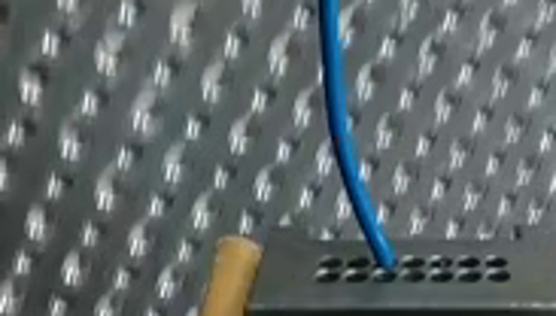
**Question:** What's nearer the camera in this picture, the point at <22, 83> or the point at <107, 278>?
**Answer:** point at <22, 83>

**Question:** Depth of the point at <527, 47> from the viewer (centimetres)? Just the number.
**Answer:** 25.3

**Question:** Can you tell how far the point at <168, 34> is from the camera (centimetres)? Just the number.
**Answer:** 23.0

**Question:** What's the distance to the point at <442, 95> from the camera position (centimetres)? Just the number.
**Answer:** 25.4

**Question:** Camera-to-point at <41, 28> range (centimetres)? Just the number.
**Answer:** 22.3

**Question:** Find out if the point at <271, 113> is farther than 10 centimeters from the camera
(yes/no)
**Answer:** yes

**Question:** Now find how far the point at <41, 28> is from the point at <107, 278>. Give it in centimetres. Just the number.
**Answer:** 7.8

